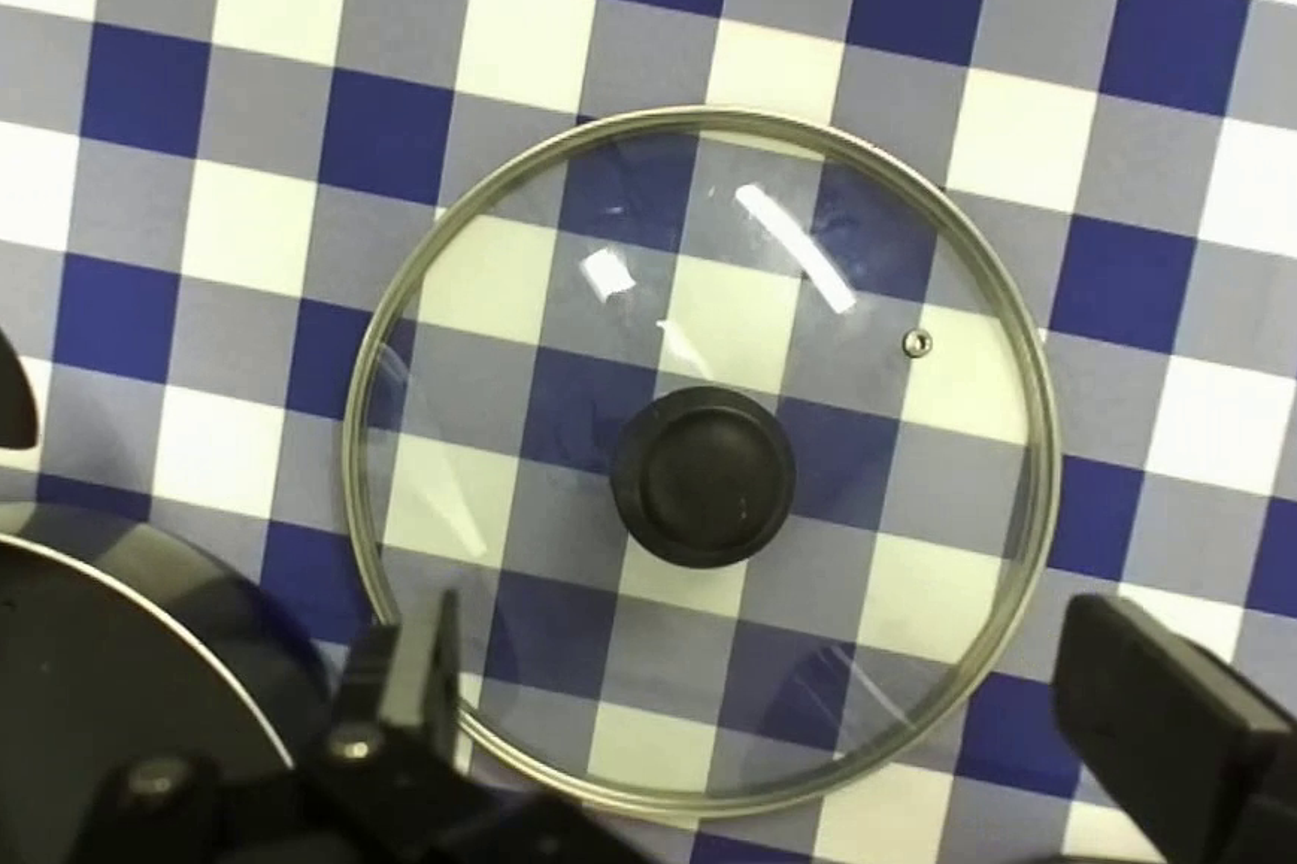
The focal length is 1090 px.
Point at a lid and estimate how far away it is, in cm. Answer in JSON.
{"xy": [702, 443], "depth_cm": 33.3}
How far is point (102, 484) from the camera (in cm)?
39.8
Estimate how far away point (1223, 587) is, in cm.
37.7
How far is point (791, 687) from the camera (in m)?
0.388
